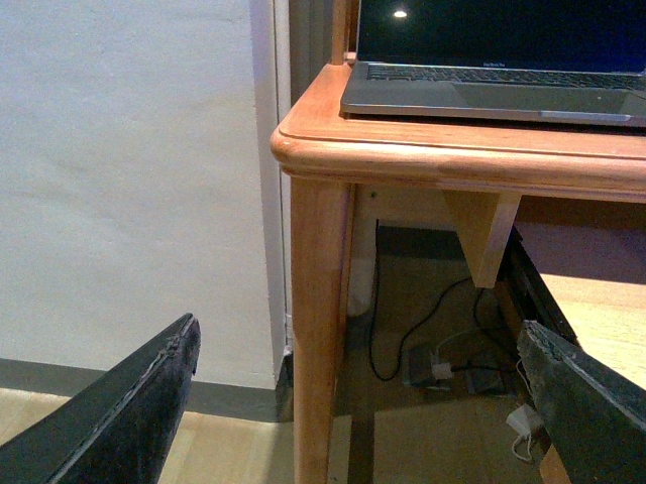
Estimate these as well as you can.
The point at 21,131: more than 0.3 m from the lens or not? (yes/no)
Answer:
Yes
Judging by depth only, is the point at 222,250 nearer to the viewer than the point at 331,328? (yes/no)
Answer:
No
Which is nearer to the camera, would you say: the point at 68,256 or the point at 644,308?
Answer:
Closer: the point at 644,308
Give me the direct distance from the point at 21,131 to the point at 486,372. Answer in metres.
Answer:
It comes to 1.119 m.
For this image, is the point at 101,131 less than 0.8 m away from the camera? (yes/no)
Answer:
Yes
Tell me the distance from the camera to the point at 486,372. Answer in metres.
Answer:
1.060 m from the camera.
